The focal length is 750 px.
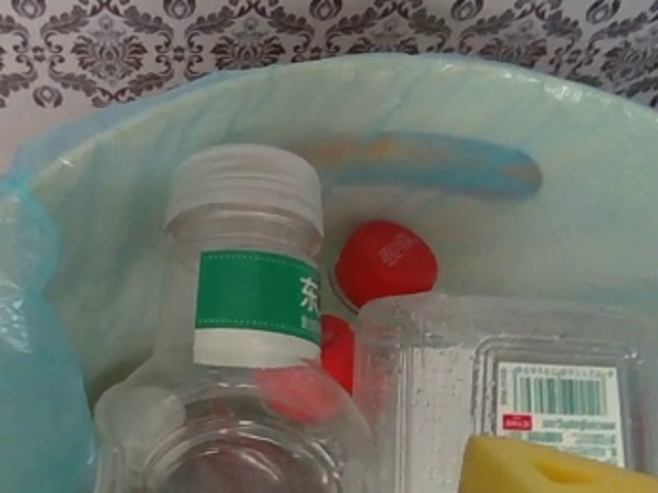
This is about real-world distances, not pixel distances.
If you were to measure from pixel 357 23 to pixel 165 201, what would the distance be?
0.515ft

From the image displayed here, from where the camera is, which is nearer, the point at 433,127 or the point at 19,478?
the point at 19,478

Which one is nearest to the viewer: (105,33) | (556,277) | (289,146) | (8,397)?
(8,397)

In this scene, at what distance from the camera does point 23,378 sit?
6.45 inches

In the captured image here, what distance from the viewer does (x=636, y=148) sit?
8.29 inches

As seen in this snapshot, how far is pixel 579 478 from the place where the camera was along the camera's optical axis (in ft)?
0.276

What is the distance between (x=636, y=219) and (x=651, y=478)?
15.3 centimetres

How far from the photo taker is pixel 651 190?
8.53 inches

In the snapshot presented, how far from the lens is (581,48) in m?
0.346

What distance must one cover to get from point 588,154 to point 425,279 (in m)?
0.060

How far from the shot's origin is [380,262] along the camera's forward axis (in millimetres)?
240

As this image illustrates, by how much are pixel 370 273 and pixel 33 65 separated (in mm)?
177

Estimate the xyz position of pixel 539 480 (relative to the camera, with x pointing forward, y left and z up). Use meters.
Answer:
(0.083, -0.021, -0.024)

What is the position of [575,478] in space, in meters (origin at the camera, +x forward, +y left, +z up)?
(0.084, -0.025, -0.024)

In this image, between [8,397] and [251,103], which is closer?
[8,397]

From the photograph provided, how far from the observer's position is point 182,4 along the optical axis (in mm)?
289

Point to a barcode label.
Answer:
[541,412]

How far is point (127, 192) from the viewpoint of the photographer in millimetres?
179
